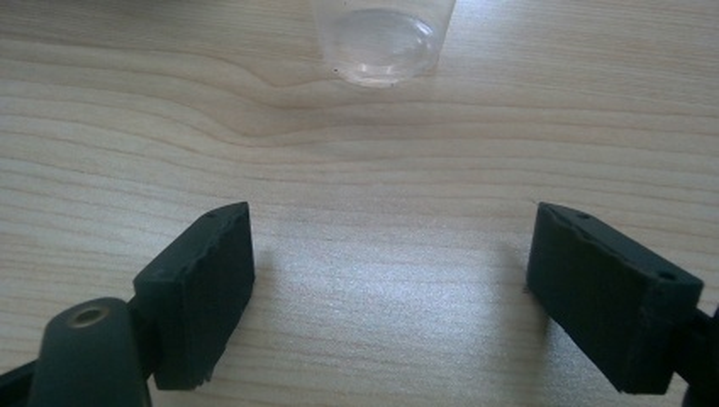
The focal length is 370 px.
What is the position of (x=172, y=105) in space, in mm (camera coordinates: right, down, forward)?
(-70, -36, 137)

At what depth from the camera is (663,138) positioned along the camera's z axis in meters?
0.128

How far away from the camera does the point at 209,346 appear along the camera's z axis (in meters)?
0.069

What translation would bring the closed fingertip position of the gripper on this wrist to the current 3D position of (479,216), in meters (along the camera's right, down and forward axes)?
(0.028, -0.002, 0.002)

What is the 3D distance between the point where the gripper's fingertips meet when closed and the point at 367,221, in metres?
0.006

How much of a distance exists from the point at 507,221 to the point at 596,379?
46mm

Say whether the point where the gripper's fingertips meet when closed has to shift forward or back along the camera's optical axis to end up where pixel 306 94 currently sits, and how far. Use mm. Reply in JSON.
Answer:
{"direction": "forward", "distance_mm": 27}

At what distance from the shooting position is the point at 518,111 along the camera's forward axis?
0.440 feet

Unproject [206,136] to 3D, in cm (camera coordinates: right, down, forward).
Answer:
(-5.4, -2.3, 13.0)

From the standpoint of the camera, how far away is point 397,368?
0.095 metres

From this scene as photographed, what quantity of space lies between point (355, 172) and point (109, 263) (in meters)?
0.079

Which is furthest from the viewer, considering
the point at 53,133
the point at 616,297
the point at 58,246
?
the point at 53,133

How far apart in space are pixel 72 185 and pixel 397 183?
107 mm

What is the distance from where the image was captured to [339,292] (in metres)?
0.104

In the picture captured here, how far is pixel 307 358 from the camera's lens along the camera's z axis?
0.096 metres

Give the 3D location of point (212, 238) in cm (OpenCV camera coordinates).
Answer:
(-2.9, 0.7, 7.2)

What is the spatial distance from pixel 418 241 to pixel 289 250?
0.038 meters

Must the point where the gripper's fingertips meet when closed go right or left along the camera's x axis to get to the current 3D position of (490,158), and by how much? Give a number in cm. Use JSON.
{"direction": "right", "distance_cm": 3.6}

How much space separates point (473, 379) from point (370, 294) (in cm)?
3.4

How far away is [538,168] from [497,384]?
69 mm

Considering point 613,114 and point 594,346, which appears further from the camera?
point 613,114

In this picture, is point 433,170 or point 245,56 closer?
point 433,170

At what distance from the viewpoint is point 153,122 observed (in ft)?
0.436

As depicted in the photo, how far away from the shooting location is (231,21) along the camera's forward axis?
160mm

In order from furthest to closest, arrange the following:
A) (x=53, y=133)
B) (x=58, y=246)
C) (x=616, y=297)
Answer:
1. (x=53, y=133)
2. (x=58, y=246)
3. (x=616, y=297)

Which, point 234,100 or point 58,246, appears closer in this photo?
point 58,246

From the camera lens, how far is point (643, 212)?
11.4cm
